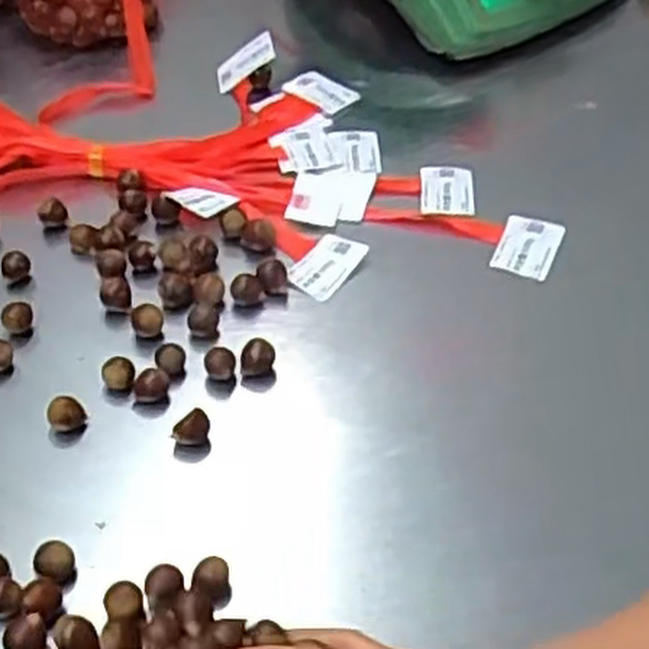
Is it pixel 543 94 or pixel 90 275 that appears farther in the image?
pixel 543 94

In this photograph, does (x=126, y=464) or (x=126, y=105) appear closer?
(x=126, y=464)

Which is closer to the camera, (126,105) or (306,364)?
(306,364)

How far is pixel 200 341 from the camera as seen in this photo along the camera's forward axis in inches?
24.33

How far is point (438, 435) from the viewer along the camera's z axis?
57.9 centimetres

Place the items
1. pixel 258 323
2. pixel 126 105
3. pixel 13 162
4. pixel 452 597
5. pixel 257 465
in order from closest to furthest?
1. pixel 452 597
2. pixel 257 465
3. pixel 258 323
4. pixel 13 162
5. pixel 126 105

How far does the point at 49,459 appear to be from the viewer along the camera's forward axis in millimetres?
552

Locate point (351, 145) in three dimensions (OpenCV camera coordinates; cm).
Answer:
(1.9, -14.6, 77.1)

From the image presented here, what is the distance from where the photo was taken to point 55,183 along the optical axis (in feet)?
2.402

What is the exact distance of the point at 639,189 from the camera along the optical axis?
84.8cm

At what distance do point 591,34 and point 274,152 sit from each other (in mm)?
338

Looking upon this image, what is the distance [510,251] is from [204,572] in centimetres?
34.4

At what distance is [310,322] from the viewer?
63.9 centimetres

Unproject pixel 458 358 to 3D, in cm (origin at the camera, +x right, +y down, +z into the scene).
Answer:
(8.9, 2.5, 62.5)

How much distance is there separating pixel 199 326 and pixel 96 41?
1.250 feet

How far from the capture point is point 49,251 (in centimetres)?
68.6

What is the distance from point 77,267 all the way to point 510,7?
1.481 ft

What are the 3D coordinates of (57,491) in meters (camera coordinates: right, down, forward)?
(-0.169, 0.105, 0.536)

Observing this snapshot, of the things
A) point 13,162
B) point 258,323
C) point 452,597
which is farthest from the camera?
point 13,162

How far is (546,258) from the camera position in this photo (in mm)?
683

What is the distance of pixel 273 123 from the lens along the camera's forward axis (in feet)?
2.583

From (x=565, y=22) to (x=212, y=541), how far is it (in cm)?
61.2

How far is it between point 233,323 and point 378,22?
40.8cm
